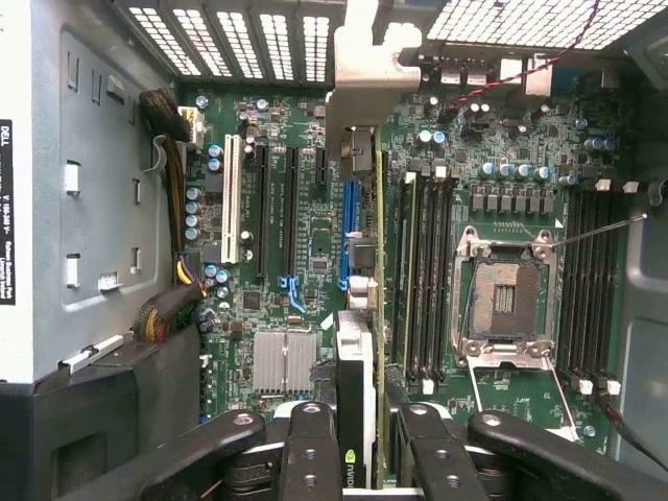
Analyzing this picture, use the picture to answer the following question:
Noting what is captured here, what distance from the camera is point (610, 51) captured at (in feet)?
0.838

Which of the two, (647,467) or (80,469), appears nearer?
(80,469)

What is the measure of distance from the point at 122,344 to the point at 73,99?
0.117 m

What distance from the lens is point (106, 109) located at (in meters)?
0.192

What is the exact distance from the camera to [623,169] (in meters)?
0.296

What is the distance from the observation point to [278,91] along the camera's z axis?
11.16 inches

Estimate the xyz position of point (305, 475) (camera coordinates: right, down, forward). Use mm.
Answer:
(-5, 41, 75)

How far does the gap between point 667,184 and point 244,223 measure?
0.942 feet

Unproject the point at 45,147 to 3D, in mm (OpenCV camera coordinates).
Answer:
(-106, -40, 150)

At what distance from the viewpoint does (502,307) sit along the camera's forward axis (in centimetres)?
29.7

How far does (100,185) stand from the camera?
7.46 inches

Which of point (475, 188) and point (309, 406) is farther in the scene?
point (475, 188)

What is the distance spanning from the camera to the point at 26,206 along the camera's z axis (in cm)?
14.3

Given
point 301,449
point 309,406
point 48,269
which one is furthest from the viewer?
point 48,269

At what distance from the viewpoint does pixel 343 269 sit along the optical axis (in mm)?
286

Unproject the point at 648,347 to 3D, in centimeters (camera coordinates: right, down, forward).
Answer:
(21.7, 6.3, 27.9)

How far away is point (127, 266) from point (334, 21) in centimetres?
16.4

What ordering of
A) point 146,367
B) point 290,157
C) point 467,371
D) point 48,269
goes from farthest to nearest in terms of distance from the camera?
point 467,371 > point 290,157 > point 146,367 > point 48,269

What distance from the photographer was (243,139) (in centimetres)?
28.5

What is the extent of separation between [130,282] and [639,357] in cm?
33.8

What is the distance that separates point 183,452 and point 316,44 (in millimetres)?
205

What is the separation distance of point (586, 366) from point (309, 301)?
0.680 ft

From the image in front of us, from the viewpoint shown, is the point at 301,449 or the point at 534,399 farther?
the point at 534,399
